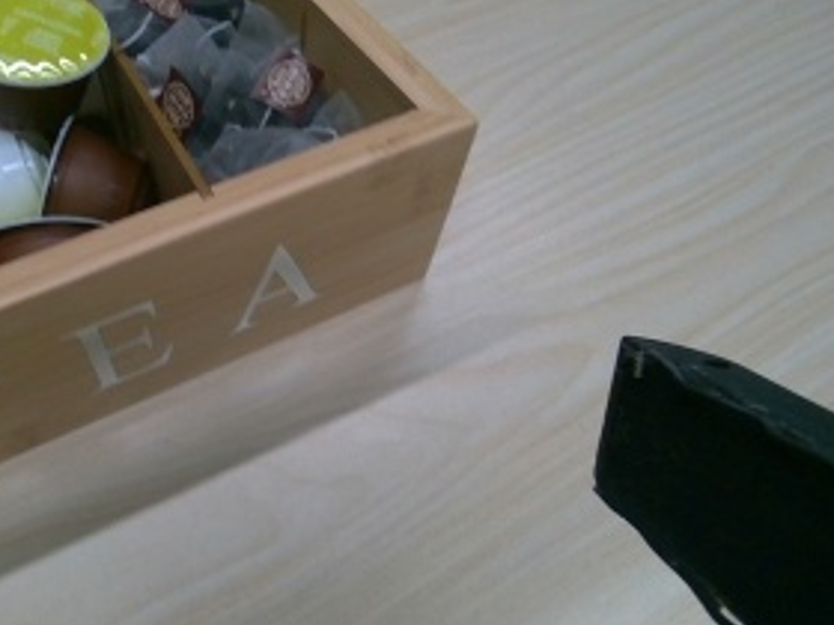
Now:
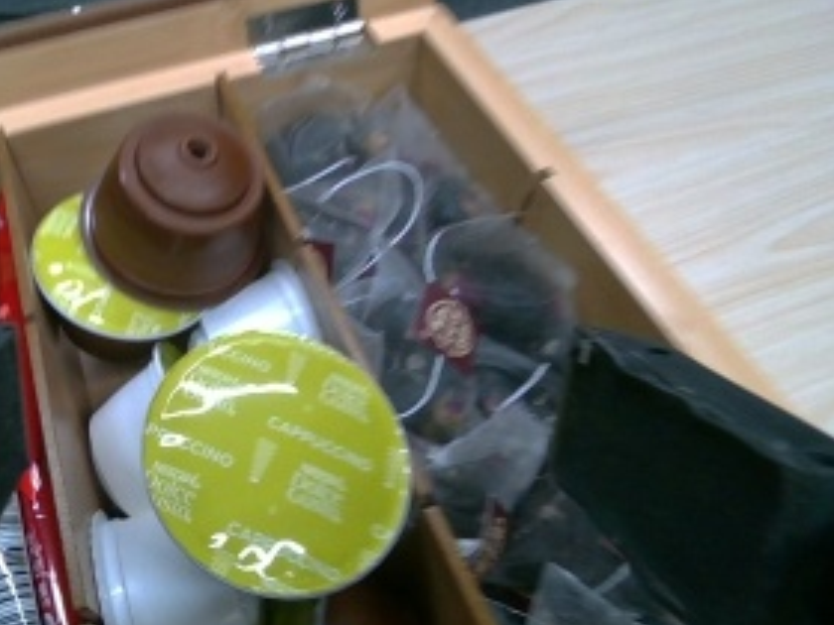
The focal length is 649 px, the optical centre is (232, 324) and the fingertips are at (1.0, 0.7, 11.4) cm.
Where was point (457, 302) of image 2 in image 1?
out of view
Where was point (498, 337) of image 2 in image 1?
[201, 13]
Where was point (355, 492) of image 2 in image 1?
[69, 44]
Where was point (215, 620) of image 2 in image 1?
[3, 165]
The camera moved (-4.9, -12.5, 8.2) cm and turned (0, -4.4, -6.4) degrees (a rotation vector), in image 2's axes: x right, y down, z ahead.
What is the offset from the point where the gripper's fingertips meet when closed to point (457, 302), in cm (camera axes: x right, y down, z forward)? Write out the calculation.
Same point in image 1: out of view, so can't triangulate
Depth: about 16.9 cm
Right of the camera = (x - centre x) * depth / focal length = (457 - 232) * 16.9 / 649 = 5.9 cm
Down from the camera = (y - centre y) * depth / focal length = (302 - 324) * 16.9 / 649 = -0.6 cm
Offset = (right, down, depth) - fingertips = (5.9, -0.6, 16.9) - (1.0, 0.7, 11.4) = (4.9, -1.3, 5.5) cm
Between the fingers? no
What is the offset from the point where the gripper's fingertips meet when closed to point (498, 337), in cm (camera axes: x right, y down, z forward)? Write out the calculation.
Same point in image 1: (201, 13)
Lens distortion: small
With the camera's turn undone = (201, 13) rotated by (0, 4.4, 6.4) degrees = (286, 14)
Shift in y = 14 - 337 = -323 px
Pixels from centre = 14 - 324 = -310 px
Depth = (focal length * move down - pixels from centre * move ahead) / shift = (649 * (-12.5) - (-310) * 8.2) / (-323) = (-8112.5 - (-2542)) / (-323) = -5570.5 / (-323) = 17.2 cm
Right of the camera = (x - centre x) * depth / focal length = (498 - 232) * 17.2 / 649 = 7.0 cm
Down from the camera = (y - centre y) * depth / focal length = (337 - 324) * 17.2 / 649 = 0.3 cm
Offset = (right, down, depth) - fingertips = (7.0, 0.3, 17.2) - (1.0, 0.7, 11.4) = (6.0, -0.4, 5.8) cm
Between the fingers? no
